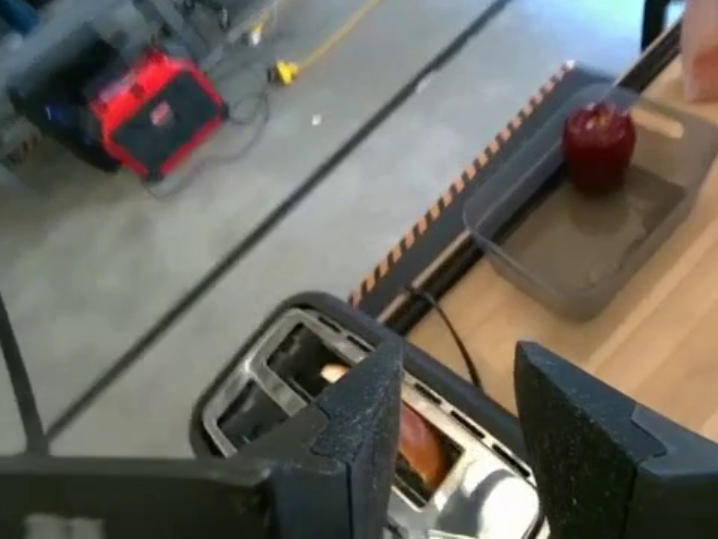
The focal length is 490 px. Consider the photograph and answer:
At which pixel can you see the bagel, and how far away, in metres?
(410, 439), 0.238 metres

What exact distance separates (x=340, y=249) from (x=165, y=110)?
1085 mm

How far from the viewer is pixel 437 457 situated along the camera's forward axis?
233mm

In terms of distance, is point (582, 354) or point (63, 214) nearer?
point (582, 354)

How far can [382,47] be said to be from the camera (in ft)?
7.301

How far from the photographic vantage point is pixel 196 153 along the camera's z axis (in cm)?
235.1

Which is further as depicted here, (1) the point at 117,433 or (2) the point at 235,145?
(2) the point at 235,145

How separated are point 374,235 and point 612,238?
1.250 meters

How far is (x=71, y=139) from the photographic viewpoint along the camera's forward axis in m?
2.390

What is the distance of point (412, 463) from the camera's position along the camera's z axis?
0.234 m

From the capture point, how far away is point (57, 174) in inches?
108.15

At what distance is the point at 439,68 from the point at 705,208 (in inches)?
69.64

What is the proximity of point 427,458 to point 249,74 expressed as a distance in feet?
8.581

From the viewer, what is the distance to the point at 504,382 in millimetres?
415

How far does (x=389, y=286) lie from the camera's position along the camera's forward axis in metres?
1.506

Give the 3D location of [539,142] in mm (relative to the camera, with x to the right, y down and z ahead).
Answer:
(170, -119, 440)

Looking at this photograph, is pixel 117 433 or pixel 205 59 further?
pixel 205 59

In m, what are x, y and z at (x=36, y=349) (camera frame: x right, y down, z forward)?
(-1.284, 0.322, 2.075)
